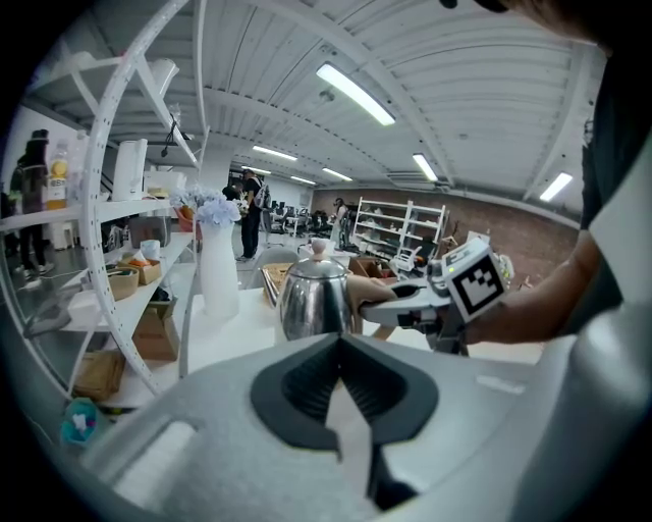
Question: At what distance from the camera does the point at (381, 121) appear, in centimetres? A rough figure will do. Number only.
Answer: 165

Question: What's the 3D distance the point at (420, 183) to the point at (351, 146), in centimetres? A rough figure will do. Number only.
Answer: 222

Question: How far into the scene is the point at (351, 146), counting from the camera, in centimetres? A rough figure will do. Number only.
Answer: 326

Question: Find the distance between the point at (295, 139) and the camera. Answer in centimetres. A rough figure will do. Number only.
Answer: 332

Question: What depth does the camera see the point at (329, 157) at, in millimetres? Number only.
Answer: 4265

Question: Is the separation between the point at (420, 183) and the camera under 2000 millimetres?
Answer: No.

